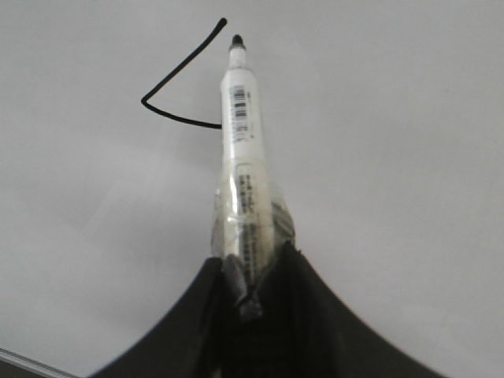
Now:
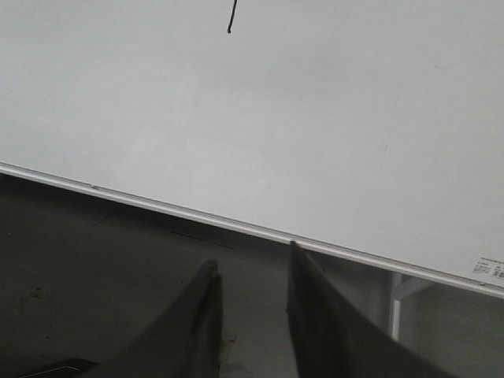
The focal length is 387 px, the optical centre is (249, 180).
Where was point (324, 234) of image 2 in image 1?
out of view
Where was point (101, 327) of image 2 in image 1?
out of view
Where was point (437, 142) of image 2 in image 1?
out of view
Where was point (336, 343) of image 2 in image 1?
on the gripper
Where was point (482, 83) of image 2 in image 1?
out of view
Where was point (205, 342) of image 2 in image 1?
on the gripper
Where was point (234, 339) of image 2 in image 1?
out of view
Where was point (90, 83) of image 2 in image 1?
out of view
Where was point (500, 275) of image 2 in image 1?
out of view
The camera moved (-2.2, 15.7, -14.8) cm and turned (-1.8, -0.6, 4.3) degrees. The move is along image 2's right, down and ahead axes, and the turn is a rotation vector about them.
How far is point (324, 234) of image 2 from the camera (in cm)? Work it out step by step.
Same point in image 1: out of view, so can't triangulate
Estimated depth ≈ 49.3 cm
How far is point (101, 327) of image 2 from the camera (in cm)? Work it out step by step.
Same point in image 1: out of view, so can't triangulate
Estimated depth ≈ 108.4 cm
